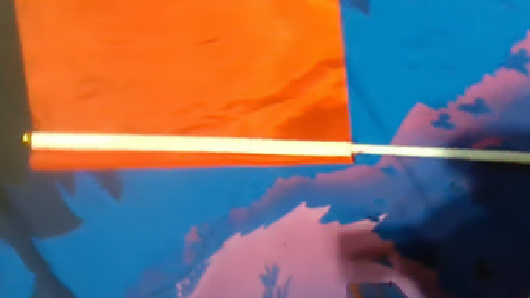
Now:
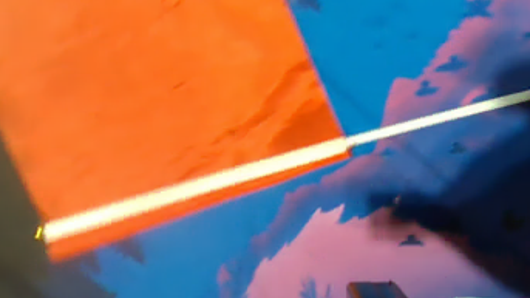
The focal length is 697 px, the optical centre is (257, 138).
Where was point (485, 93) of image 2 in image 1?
[498, 143]
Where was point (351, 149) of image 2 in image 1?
[356, 155]
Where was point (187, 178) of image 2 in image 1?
[188, 133]
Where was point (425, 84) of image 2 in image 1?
[444, 117]
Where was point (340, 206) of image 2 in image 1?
[326, 206]
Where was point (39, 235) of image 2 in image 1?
[26, 139]
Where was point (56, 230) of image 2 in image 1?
[44, 140]
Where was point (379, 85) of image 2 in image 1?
[400, 104]
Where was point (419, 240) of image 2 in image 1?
[390, 261]
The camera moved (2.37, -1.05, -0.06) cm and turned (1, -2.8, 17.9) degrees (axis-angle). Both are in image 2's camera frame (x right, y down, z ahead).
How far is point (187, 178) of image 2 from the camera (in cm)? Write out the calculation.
Match in image 1: (188, 133)
Lens distortion: small
Corrected for the turn = (188, 133) rotated by (-1, 2.8, -17.9) degrees = (225, 161)
Parallax in x = 225 − 187 = 38 px
Pixels from centre = 225 − 257 = -32 px
Depth = (focal length × move right − pixels from centre × move ahead) / parallax = (697 × 2.37 − (-32) × (-0.06)) / 38 = (1651.89 − 1.92) / 38 = 1649.97 / 38 = 43.4 cm
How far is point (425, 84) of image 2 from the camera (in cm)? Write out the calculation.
Match in image 1: (444, 117)
Lens distortion: small
Corrected for the turn = (444, 117) rotated by (-1, 2.8, -17.9) degrees = (466, 66)
Parallax in x = 466 − 425 = 41 px
Pixels from centre = 466 − 257 = 209 px
Depth = (focal length × move right − pixels from centre × move ahead) / parallax = (697 × 2.37 − 209 × (-0.06)) / 41 = (1651.89 − (-12.54)) / 41 = 1664.43 / 41 = 40.6 cm
